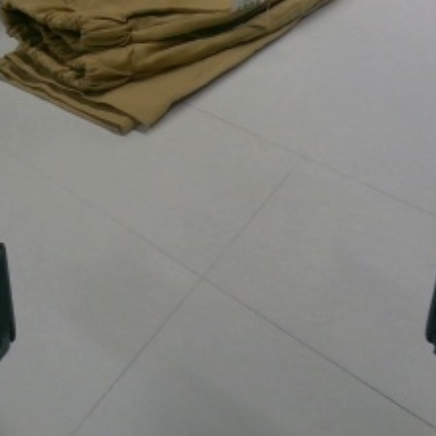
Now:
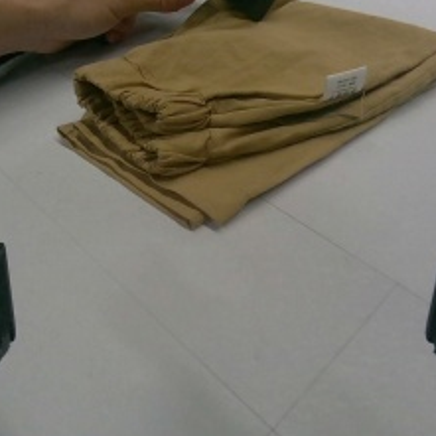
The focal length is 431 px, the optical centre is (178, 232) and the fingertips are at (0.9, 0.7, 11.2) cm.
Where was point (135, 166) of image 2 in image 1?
[66, 86]
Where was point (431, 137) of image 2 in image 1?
[331, 40]
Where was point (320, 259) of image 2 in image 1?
[237, 145]
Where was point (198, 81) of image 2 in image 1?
[119, 8]
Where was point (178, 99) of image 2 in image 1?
[99, 16]
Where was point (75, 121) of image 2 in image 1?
[7, 53]
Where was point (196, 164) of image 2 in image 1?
[123, 78]
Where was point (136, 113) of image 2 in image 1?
[63, 36]
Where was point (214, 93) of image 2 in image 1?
[133, 11]
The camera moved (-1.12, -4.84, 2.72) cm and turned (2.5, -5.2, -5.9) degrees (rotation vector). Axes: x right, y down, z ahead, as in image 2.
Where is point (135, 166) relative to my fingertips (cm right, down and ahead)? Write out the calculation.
Same point in image 1: (66, 86)
Lens distortion: small
With the camera's turn undone = (66, 86) rotated by (-2.5, 5.2, 5.9) degrees = (122, 101)
Parallax in y = 101 - 166 = -65 px
Pixels from centre = 101 - 232 = -131 px
Depth = (focal length * move down - pixels from centre * move ahead) / parallax = (431 * (-4.84) - (-131) * 2.72) / (-65) = (-2086.04 - (-356.32)) / (-65) = -1729.72 / (-65) = 26.6 cm
Right of the camera = (x - centre x) * depth / focal length = (135 - 178) * 26.6 / 431 = -2.7 cm
Down from the camera = (y - centre y) * depth / focal length = (166 - 232) * 26.6 / 431 = -4.1 cm
Offset = (right, down, depth) - fingertips = (-2.7, -4.1, 26.6) - (0.9, 0.7, 11.2) = (-3.6, -4.8, 15.4) cm
Between the fingers? no
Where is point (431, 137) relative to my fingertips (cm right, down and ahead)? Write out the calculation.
Same point in image 1: (331, 40)
Lens distortion: small
With the camera's turn undone = (331, 40) rotated by (-2.5, 5.2, 5.9) degrees = (392, 74)
Parallax in y = 74 - 137 = -63 px
Pixels from centre = 74 - 232 = -158 px
Depth = (focal length * move down - pixels from centre * move ahead) / parallax = (431 * (-4.84) - (-158) * 2.72) / (-63) = (-2086.04 - (-429.76)) / (-63) = -1656.28 / (-63) = 26.3 cm
Right of the camera ~ 15.6 cm
Down from the camera ~ -5.9 cm
Offset = (right, down, depth) - fingertips = (15.6, -5.9, 26.3) - (0.9, 0.7, 11.2) = (14.7, -6.6, 15.1) cm
Between the fingers? no
